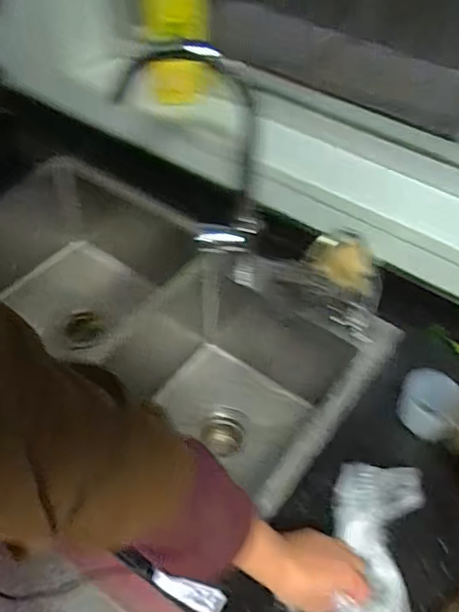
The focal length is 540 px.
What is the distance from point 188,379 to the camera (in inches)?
37.21

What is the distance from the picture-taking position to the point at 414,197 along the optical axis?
0.873m

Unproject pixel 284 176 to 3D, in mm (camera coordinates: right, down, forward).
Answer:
(88, -205, 874)

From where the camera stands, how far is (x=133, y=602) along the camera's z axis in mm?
1088

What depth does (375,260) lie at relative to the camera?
837mm

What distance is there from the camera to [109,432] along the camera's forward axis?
37.9cm

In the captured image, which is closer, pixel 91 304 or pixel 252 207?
pixel 252 207

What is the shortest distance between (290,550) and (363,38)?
1098 millimetres

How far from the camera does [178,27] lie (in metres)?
0.895

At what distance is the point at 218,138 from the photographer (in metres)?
0.924

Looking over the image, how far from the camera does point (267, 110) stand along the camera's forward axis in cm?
94.7

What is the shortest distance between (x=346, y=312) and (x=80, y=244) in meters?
0.624

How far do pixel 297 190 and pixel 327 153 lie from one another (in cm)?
10.9

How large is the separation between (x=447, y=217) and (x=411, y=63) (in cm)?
48.1

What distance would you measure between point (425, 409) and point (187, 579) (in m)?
0.392

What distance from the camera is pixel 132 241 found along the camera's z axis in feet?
3.671

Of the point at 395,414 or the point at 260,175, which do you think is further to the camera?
the point at 260,175

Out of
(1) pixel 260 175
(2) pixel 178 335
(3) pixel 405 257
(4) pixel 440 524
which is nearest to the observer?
(4) pixel 440 524

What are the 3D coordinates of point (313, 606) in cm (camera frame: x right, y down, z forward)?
(8.0, 28.9, 50.3)

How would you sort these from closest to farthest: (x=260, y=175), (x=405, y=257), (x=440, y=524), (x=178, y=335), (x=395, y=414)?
(x=440, y=524) → (x=395, y=414) → (x=405, y=257) → (x=260, y=175) → (x=178, y=335)

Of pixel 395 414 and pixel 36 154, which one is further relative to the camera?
pixel 36 154

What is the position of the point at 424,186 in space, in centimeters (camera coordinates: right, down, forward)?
(30.6, -18.6, 85.5)

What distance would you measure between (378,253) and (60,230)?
665mm
